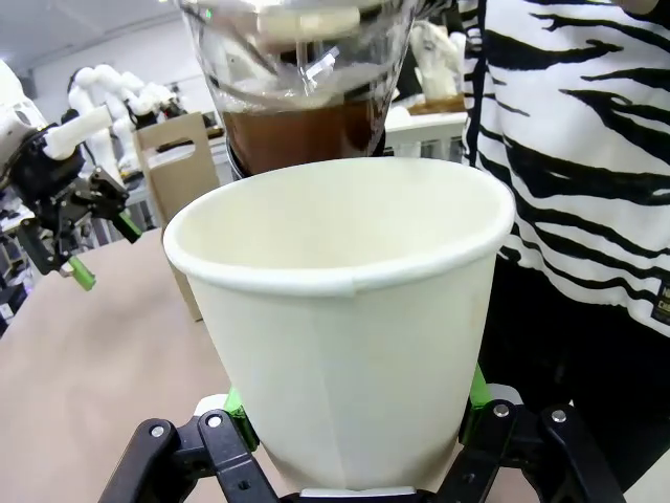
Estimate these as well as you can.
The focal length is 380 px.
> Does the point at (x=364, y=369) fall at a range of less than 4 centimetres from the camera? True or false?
false
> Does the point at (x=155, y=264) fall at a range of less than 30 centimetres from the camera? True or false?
false
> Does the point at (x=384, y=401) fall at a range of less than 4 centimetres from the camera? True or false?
false
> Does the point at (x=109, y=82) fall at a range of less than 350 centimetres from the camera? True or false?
true
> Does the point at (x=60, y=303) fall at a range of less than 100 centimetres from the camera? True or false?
true
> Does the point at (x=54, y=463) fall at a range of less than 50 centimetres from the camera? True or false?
true
